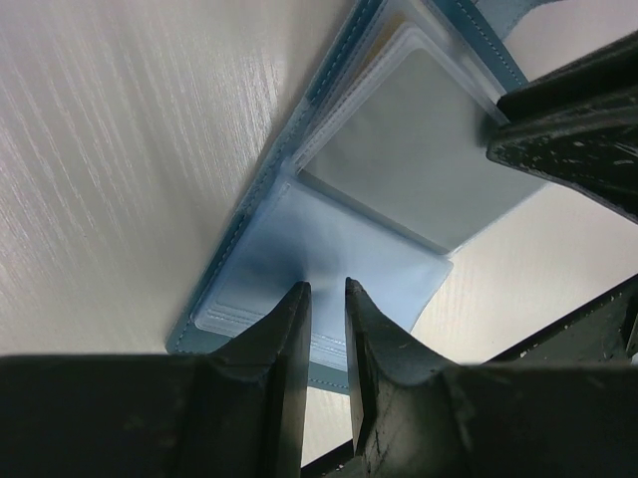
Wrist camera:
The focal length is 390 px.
### Range to point 119,204? [centimeters] Round it. Just the number.
11

### What's the depth of point 77,48 in this frame? [centimeters] Round it. Just the number.
10

### How far away from the viewer does point 591,341 sit? [centimeters] Round it. Just the number.
32

### Range to point 567,428? [centimeters] Round it. Just the number.
3

### how far away is point 192,186 from the camera in this shot
[centimeters] Round it. Just the number.
12

